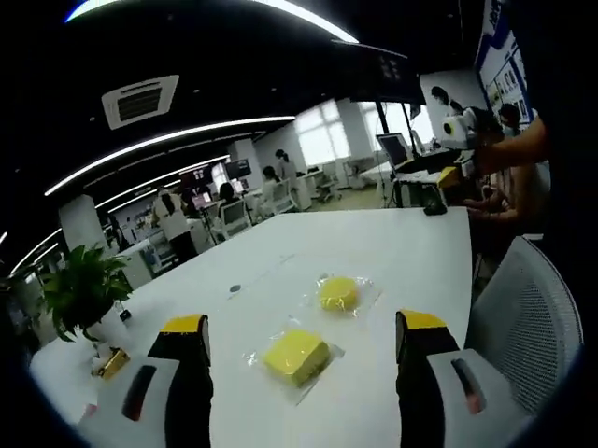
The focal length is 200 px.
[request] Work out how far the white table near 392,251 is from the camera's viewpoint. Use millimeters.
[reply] Estimated at 524 mm.
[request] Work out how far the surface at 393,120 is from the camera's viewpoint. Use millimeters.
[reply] Estimated at 3935 mm.
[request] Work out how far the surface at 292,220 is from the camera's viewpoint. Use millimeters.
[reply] Estimated at 1129 mm.
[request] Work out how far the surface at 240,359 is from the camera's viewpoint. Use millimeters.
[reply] Estimated at 299 mm.
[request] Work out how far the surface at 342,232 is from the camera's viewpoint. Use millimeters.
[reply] Estimated at 767 mm.
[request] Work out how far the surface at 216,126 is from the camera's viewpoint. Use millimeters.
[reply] Estimated at 3844 mm.
